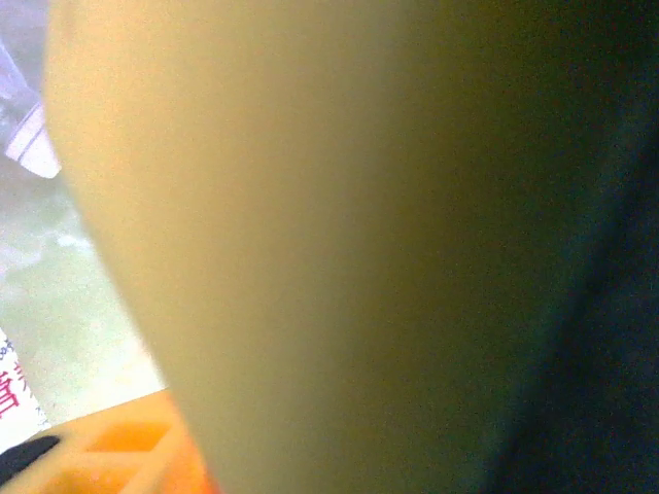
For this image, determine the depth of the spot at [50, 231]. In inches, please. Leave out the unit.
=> 7.6
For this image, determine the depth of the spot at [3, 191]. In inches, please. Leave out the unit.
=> 7.2
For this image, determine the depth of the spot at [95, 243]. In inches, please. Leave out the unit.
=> 8.1
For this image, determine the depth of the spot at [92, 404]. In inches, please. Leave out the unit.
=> 7.5
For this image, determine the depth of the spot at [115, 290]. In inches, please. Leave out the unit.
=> 8.2
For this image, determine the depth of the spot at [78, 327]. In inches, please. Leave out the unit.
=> 7.6
